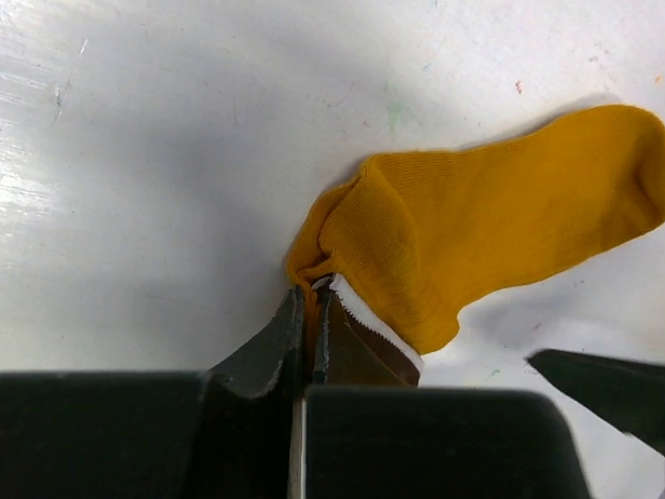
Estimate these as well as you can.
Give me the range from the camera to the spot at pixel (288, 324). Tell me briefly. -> Relative to the camera, the spot at pixel (288, 324) sits at a depth of 10.9 cm.
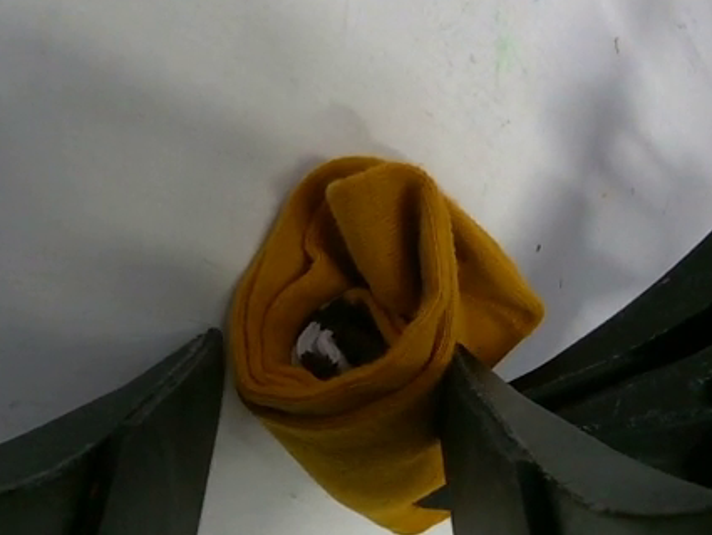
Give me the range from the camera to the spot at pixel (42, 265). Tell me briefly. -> Relative to the camera, the spot at pixel (42, 265) sits at a depth of 12.2 cm.
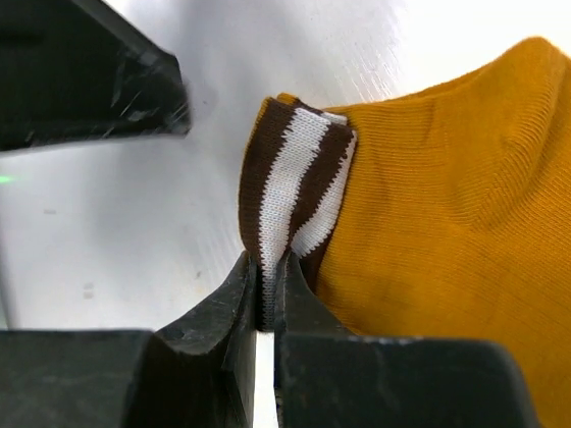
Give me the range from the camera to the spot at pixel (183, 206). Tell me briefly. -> Relative to the camera, the spot at pixel (183, 206) sits at a depth of 19.3 cm.
